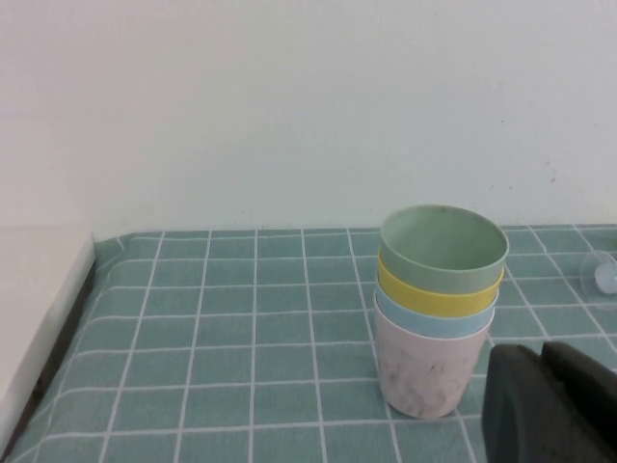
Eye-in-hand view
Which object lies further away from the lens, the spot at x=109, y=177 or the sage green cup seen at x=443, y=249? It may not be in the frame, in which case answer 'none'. spot at x=109, y=177
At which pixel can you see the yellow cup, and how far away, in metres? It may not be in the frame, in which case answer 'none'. x=439, y=296, 0.35m
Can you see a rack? no
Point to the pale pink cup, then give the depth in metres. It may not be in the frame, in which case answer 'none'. x=423, y=370, 0.39m
